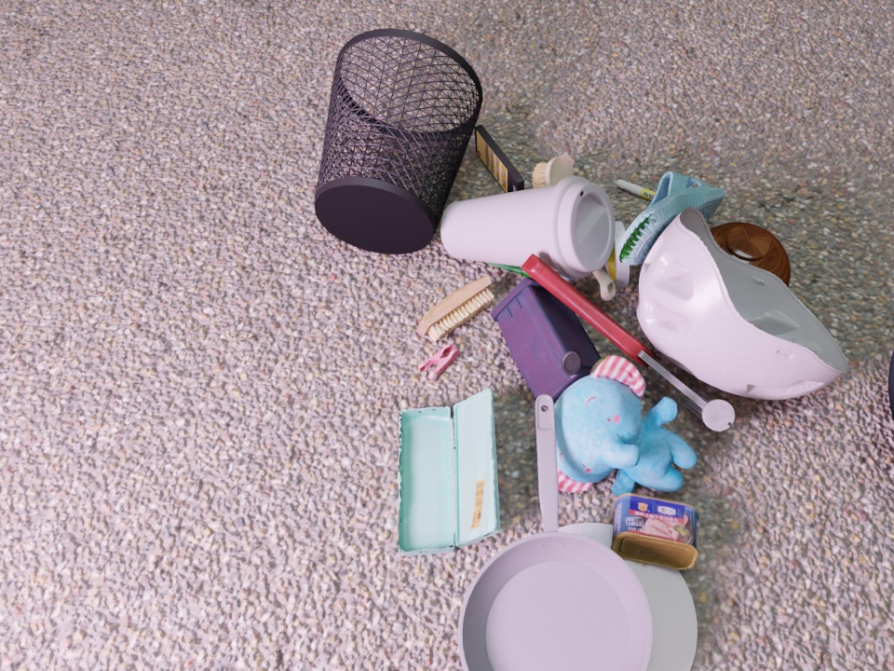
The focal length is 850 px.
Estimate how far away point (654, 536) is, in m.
0.947
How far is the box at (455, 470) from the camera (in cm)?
101.6
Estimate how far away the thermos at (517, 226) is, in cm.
114.5
